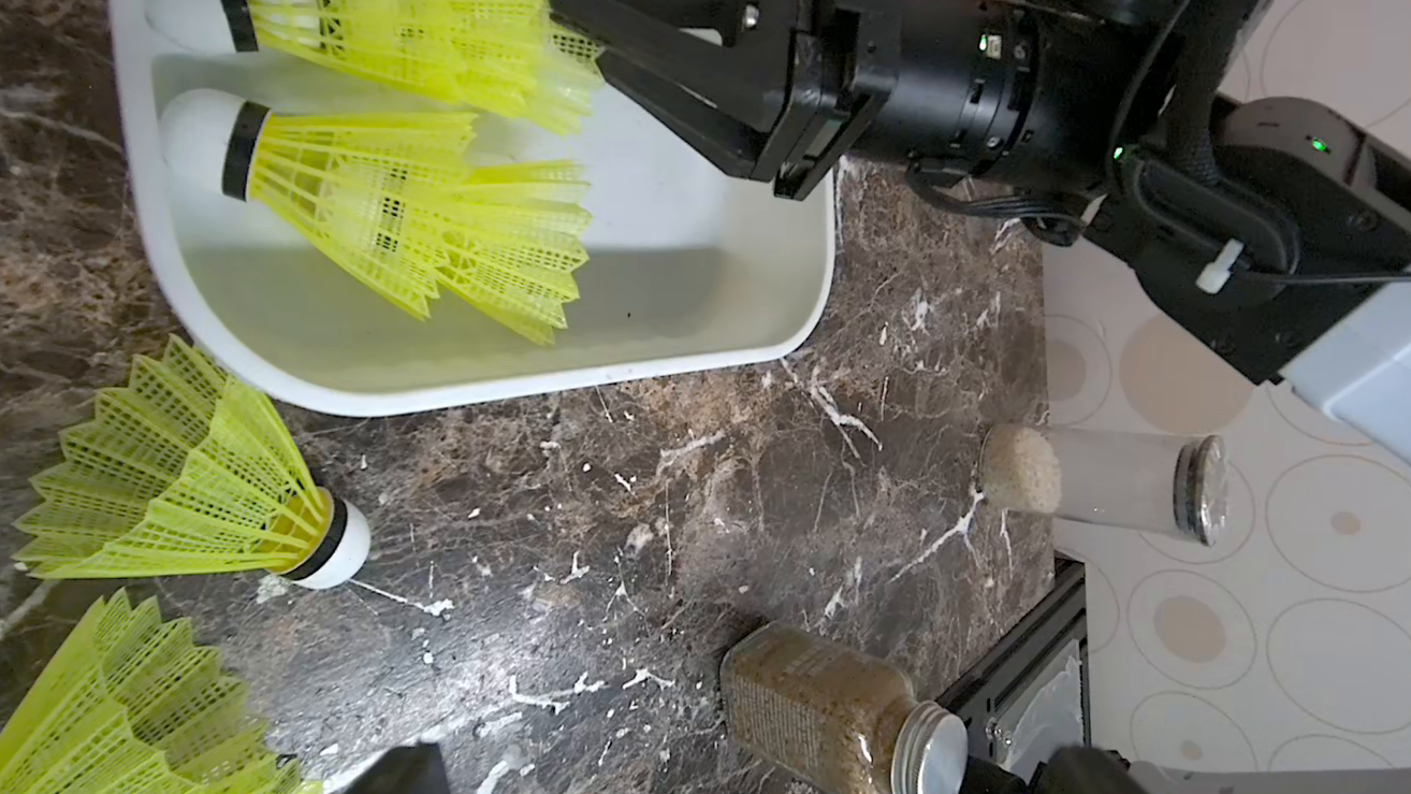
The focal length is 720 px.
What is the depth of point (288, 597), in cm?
23.5
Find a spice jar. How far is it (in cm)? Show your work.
Pixel: (820, 708)
Edge pixels: (730, 652), (958, 791)
Span in pixels = sqrt((958 - 730)**2 + (791 - 652)**2) = 267 px
Physical span ~ 11.9 cm
Depth = focal length * physical span / span in pixels = 720 * 11.9 / 267 = 32.1 cm
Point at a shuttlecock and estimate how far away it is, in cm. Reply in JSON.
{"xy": [126, 762], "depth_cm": 16.4}
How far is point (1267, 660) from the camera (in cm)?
62.7
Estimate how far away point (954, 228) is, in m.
0.54
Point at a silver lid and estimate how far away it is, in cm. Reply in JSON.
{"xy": [928, 770], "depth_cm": 30.2}
